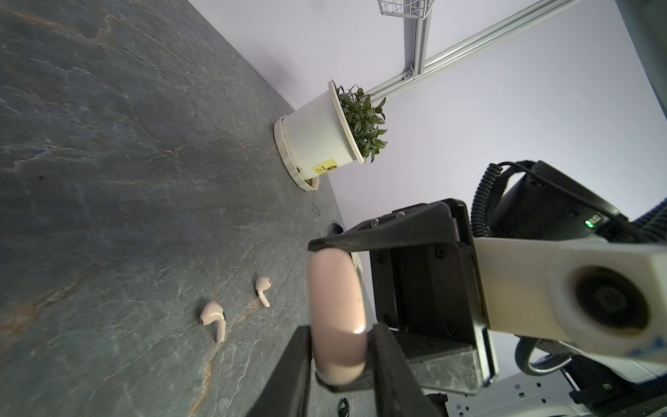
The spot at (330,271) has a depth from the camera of 86 mm.
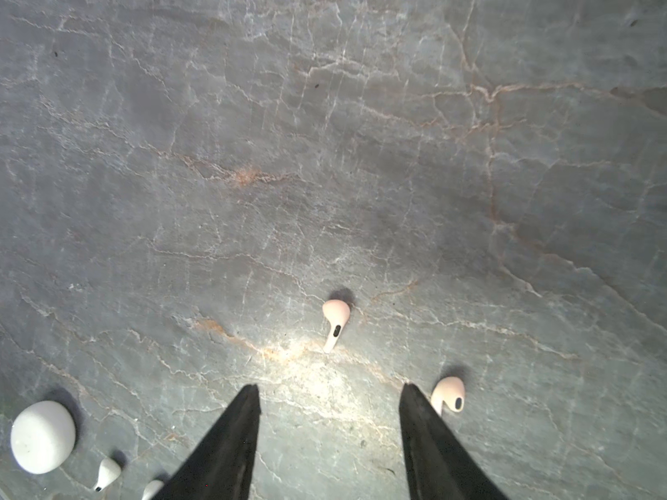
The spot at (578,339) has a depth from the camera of 150 mm.
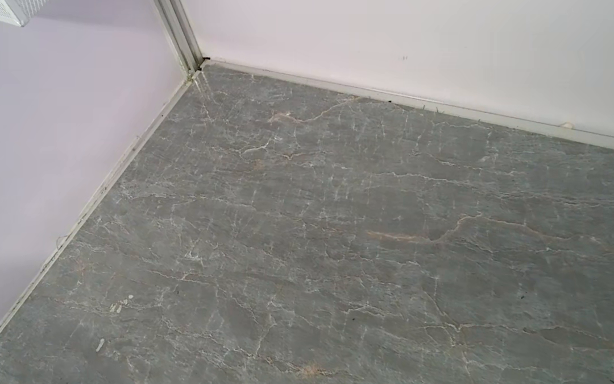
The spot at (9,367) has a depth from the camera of 430 mm.
